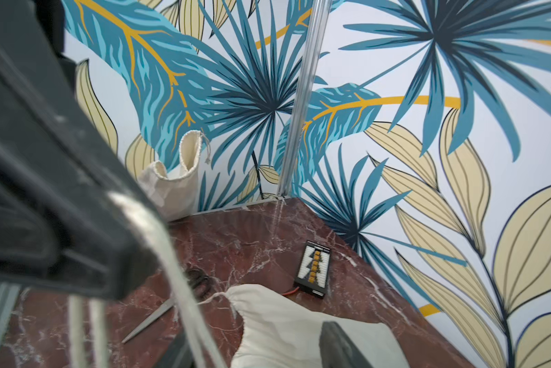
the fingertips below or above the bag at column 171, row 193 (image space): below
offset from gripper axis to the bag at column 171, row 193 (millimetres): left 164 / down 84
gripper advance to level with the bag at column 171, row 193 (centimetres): 31.5
